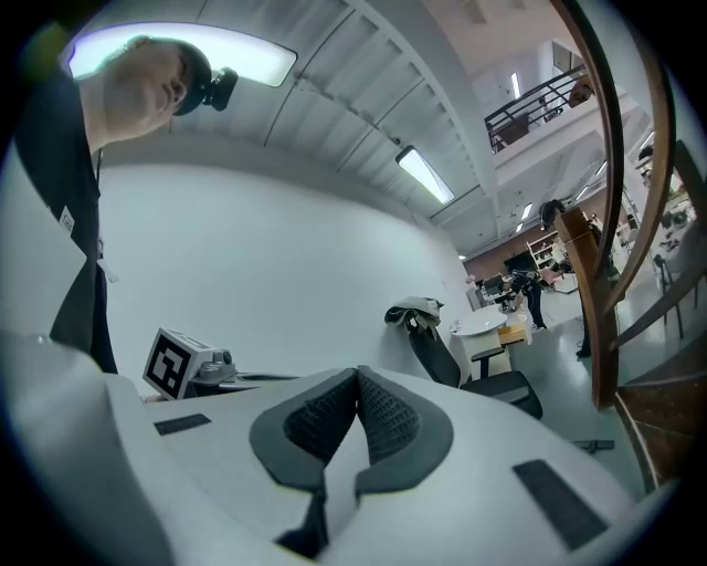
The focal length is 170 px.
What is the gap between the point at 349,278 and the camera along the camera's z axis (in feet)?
3.524

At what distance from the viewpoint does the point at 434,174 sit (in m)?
1.400

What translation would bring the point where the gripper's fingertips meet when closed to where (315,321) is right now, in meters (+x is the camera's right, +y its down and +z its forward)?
(-0.199, 0.138, 0.712)

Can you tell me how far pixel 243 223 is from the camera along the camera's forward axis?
2.433ft

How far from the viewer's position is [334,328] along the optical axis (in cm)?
87.0

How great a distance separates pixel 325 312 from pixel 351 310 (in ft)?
0.593

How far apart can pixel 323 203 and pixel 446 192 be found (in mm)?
1553

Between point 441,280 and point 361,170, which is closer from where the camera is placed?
point 361,170

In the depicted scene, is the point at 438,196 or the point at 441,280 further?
the point at 441,280

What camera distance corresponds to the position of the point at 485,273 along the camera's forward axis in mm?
5499

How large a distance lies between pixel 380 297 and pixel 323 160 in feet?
4.440

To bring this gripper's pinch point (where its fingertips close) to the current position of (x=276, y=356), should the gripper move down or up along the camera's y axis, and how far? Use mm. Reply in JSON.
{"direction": "down", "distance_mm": 260}

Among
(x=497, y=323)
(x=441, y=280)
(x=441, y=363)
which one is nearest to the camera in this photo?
(x=441, y=363)

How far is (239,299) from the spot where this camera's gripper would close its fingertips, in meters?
0.715

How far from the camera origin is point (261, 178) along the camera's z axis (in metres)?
0.899

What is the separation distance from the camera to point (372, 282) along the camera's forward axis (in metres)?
1.204

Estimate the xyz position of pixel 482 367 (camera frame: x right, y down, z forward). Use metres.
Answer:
(0.958, 0.641, 1.012)

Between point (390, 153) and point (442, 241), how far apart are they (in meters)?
2.075

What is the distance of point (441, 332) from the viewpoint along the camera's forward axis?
1.616 meters

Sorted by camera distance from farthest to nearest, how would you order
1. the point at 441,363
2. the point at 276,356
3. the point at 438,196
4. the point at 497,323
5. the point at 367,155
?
1. the point at 438,196
2. the point at 367,155
3. the point at 497,323
4. the point at 441,363
5. the point at 276,356

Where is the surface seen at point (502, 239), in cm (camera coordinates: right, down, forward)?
(528.0, -159.3, 480.8)

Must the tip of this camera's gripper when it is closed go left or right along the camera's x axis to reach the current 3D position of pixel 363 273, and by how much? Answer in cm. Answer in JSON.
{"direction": "right", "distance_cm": 6.3}

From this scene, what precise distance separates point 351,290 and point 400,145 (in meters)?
1.528

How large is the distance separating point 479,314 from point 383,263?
1486 millimetres

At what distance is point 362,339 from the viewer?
37.69 inches

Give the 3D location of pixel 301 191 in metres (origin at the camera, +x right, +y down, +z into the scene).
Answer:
(-0.395, -0.656, 1.078)

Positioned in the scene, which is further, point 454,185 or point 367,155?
point 454,185
